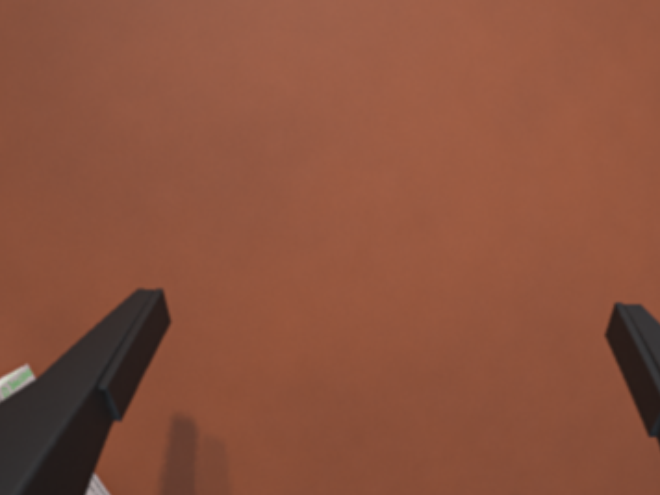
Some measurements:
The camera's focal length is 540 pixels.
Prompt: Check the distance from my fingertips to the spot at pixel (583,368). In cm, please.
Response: The gap is 8.8 centimetres.

